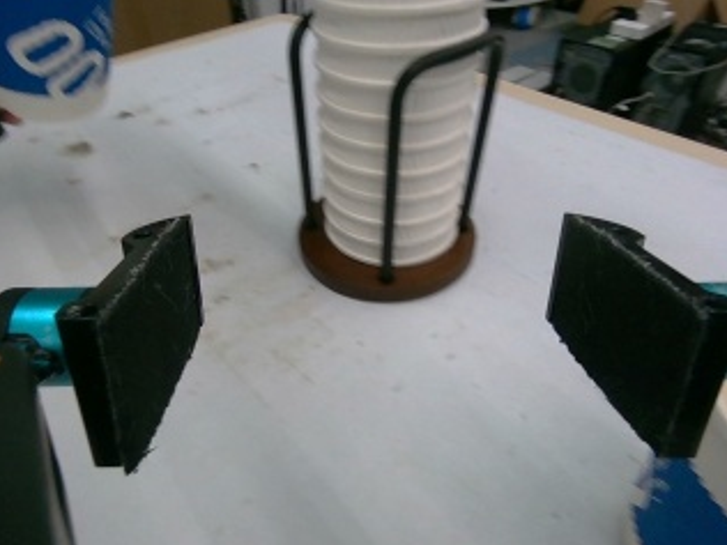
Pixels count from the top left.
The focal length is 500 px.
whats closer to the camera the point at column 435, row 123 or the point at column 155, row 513 point at column 155, row 513
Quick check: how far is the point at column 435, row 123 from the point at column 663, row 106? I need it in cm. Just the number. 159.5
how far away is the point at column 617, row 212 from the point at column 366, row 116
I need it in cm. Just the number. 20.2
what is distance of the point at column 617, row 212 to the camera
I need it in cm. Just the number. 33.5
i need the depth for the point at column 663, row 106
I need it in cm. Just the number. 151.1
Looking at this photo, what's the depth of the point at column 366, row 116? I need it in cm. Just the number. 22.0
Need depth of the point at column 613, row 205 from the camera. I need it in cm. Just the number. 34.1
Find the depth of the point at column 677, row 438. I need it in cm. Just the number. 7.7
